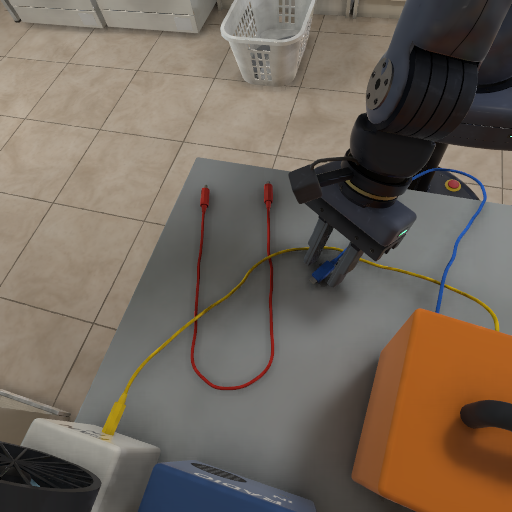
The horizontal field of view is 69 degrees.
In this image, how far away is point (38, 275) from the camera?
1.476m

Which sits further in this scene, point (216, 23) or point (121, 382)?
point (216, 23)

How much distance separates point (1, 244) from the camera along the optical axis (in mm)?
1568

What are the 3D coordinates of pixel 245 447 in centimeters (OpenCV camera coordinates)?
(-1.1, 20.7, 39.8)

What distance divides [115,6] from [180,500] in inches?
100.36

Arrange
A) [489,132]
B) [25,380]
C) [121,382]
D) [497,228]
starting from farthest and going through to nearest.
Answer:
[25,380]
[489,132]
[497,228]
[121,382]

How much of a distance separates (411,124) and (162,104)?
182.1 cm

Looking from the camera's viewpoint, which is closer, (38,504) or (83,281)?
(38,504)

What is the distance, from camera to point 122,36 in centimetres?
220.5

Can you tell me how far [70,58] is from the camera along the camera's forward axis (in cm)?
215.4

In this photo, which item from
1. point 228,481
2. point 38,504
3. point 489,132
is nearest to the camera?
point 38,504

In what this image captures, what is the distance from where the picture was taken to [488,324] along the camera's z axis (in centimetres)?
43.2

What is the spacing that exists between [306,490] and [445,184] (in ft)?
3.534

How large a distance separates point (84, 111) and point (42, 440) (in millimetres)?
1974

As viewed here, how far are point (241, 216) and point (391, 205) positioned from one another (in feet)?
0.759

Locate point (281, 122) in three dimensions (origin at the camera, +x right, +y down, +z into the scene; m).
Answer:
(0.120, -0.629, 1.735)

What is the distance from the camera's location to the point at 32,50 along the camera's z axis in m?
2.234

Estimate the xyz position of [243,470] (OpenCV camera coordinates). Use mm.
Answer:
(-13, 226, 388)

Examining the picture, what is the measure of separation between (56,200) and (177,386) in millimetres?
1512

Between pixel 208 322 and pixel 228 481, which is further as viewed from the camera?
pixel 208 322

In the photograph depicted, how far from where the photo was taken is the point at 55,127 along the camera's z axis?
1.884m

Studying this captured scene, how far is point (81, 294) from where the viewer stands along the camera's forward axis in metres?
1.416

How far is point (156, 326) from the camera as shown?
1.552 feet
